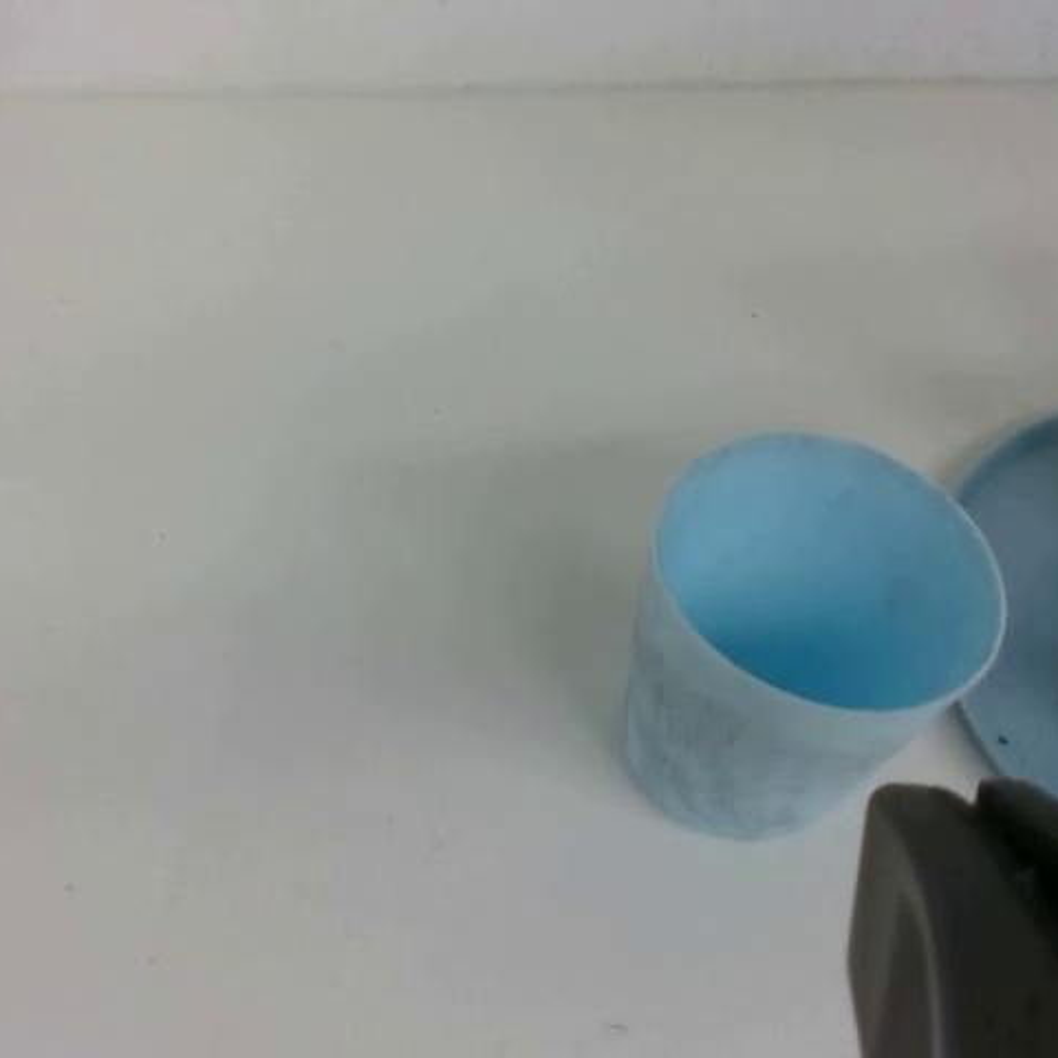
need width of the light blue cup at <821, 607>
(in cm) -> 11 centimetres
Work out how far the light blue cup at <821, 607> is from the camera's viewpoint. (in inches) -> 14 inches
